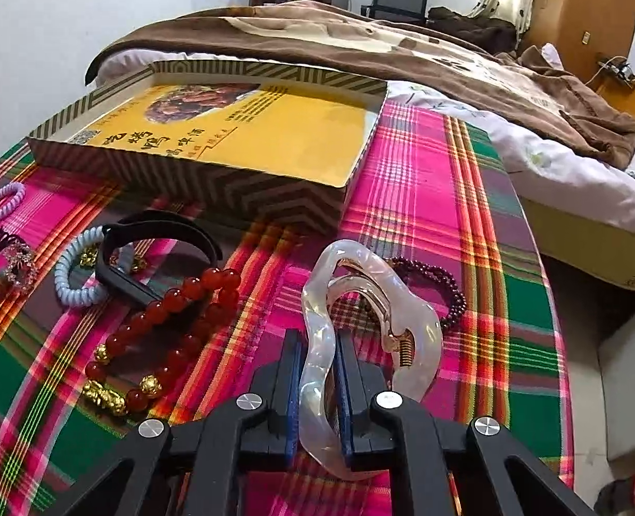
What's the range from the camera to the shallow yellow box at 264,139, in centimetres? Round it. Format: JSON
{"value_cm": 25}
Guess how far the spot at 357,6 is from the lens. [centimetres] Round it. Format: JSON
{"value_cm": 206}
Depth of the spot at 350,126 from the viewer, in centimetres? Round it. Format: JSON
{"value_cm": 29}
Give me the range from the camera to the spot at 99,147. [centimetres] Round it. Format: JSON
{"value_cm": 18}
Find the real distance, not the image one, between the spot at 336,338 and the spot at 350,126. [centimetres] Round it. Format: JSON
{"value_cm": 23}
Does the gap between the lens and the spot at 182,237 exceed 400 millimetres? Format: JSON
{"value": false}
